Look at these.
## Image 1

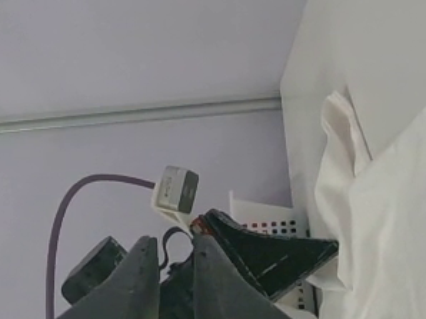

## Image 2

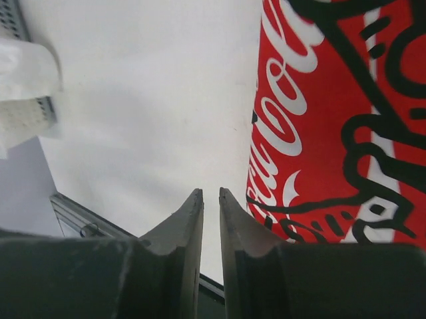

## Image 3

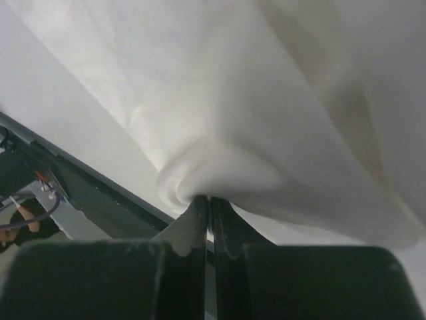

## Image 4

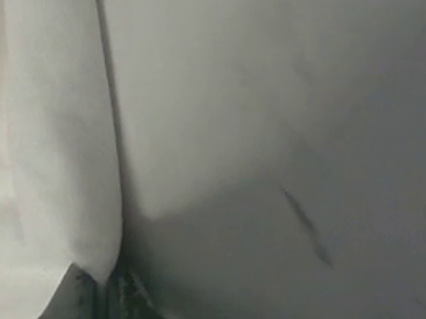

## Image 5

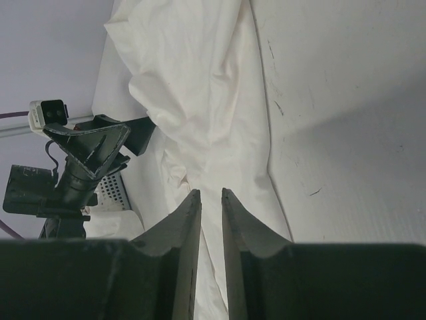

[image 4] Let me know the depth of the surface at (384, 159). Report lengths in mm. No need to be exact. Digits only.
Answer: 84
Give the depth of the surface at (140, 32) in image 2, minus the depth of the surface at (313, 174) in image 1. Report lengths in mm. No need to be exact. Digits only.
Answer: -436
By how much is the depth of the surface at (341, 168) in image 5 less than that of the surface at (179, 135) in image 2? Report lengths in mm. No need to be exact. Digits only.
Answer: 135
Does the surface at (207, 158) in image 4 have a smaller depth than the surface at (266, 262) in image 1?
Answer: yes
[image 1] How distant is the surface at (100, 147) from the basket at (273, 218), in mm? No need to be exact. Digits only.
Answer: 401
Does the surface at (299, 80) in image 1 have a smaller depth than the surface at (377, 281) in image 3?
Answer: no
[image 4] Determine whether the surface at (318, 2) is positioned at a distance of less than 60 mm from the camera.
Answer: no
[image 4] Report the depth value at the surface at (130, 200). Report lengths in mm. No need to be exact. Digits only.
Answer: 132
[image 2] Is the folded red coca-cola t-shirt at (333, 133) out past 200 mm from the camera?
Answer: no
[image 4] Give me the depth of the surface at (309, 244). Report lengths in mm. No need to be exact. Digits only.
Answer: 99
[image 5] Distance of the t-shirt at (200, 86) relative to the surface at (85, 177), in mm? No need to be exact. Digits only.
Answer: 211
